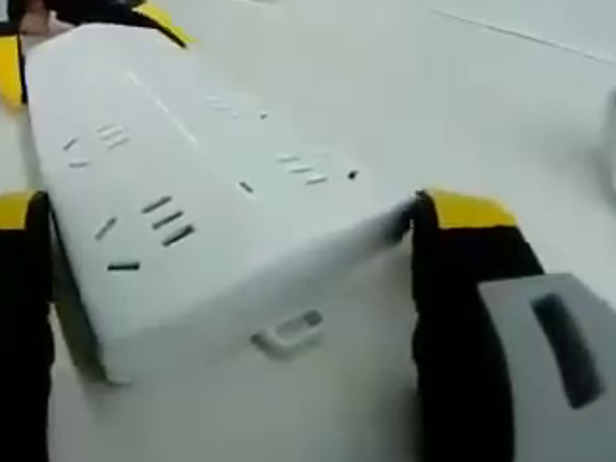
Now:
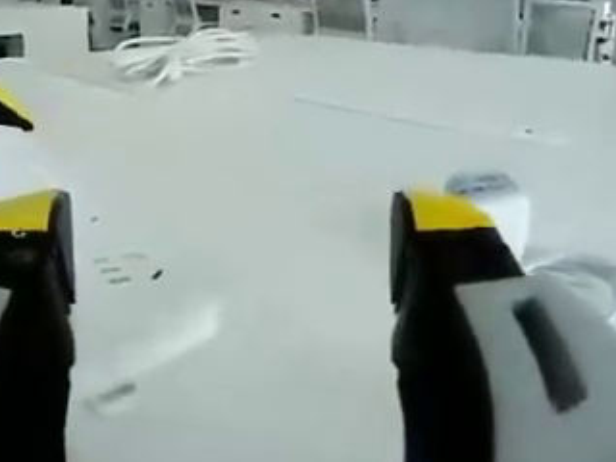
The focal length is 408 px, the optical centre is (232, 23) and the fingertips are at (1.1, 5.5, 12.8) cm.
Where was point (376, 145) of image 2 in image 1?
[524, 64]
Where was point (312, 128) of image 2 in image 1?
[459, 41]
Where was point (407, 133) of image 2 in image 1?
[550, 55]
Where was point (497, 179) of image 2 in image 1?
out of view
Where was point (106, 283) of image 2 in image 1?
[301, 184]
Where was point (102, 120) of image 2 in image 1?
[243, 26]
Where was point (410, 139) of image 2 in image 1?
[555, 61]
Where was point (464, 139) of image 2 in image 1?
[604, 67]
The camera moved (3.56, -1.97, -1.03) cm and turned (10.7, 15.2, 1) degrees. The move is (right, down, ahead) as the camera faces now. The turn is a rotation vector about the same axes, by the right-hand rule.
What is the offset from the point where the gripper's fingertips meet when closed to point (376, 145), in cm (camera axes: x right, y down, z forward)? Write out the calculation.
In image 1: (524, 64)
Lens distortion: too large to triangulate
Estimated depth ≈ 29.9 cm
Right of the camera ≈ 11.4 cm
Down from the camera ≈ 9.7 cm
From the fingertips = (right, down, depth) - fingertips = (11.4, 9.7, 29.9) - (1.1, 5.5, 12.8) = (10.3, 4.2, 17.1) cm
Would closing now pinch that exact spot? no
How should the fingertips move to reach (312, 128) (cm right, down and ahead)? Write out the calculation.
In image 1: (459, 41)
Lens distortion: too large to triangulate
Estimated depth ≈ 34.8 cm
Right of the camera ≈ 7.1 cm
Down from the camera ≈ 9.3 cm
From the fingertips = (right, down, depth) - fingertips = (7.1, 9.3, 34.8) - (1.1, 5.5, 12.8) = (6.0, 3.8, 22.0) cm
Would closing now pinch that exact spot? no
